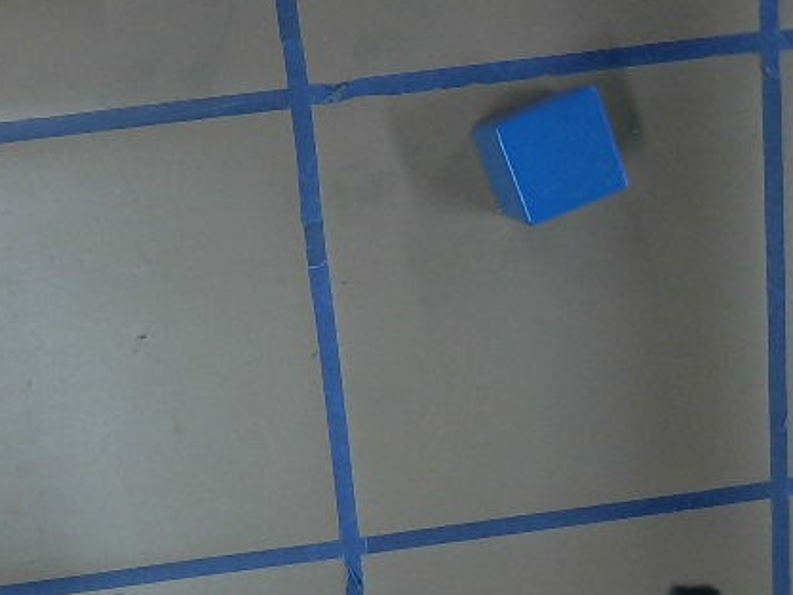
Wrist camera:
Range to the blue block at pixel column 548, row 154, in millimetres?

396 mm, roughly.

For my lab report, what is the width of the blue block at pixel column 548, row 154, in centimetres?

It measures about 6.0 cm.

